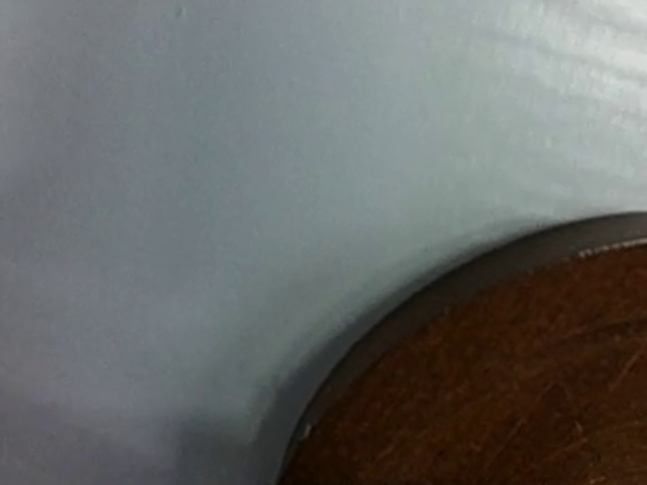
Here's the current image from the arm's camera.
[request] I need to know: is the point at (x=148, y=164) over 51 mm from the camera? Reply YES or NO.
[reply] YES
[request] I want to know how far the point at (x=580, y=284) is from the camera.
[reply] 74 mm
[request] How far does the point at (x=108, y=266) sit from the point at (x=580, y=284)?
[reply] 59 mm
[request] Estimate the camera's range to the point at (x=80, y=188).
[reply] 85 mm
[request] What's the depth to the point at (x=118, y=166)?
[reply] 83 mm
